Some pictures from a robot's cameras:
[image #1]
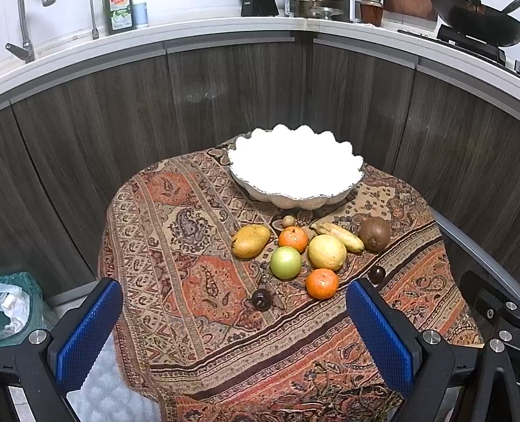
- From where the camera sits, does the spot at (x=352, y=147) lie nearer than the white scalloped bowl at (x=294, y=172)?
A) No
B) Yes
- A
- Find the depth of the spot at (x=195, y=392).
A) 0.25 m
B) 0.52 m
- A
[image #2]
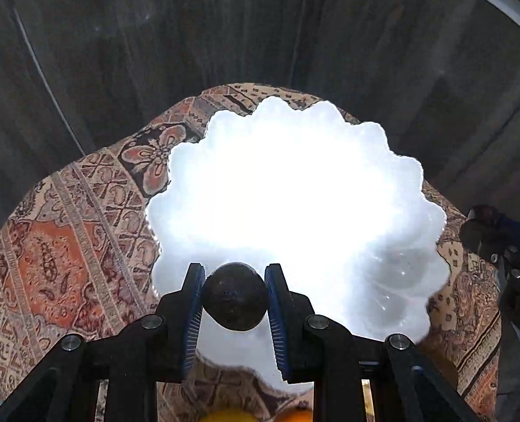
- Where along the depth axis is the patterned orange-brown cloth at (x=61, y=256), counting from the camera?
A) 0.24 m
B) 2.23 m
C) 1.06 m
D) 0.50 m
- A
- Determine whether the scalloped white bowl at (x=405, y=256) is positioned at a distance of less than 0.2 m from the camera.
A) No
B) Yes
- A
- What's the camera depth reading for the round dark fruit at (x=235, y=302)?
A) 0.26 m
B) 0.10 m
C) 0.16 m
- B
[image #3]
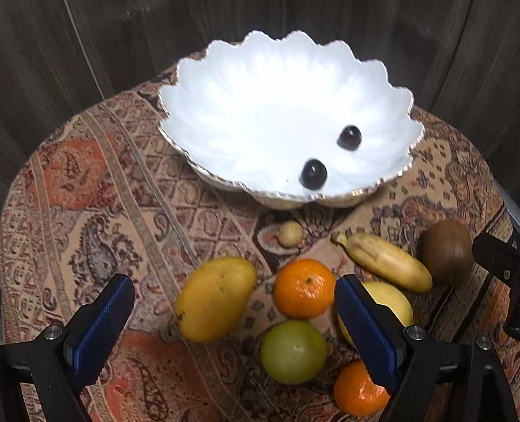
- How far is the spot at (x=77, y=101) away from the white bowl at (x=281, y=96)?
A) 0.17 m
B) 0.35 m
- B
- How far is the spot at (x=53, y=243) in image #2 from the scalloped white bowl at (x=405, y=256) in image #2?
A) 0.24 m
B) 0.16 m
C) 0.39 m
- C
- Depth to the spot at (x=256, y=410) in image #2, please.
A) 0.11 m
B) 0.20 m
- B
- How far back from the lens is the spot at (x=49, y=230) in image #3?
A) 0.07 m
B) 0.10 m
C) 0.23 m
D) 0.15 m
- C
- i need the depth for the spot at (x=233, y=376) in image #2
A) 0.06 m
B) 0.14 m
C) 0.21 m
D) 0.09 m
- C
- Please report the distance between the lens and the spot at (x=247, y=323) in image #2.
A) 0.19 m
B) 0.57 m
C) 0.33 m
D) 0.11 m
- D
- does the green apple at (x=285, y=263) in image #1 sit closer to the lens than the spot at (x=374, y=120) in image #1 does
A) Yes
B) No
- A
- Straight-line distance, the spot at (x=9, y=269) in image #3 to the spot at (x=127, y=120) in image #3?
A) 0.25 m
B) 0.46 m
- A
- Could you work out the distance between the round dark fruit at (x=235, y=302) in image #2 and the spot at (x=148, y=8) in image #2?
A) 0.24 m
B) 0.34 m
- B
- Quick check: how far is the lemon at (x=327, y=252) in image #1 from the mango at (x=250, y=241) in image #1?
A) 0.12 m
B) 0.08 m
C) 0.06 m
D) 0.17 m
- A
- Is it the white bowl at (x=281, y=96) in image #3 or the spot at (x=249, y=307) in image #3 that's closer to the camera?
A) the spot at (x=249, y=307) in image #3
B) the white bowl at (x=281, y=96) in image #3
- A
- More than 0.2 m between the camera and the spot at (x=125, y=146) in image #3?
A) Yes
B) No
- A
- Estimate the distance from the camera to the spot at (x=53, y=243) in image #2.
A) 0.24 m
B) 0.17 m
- A
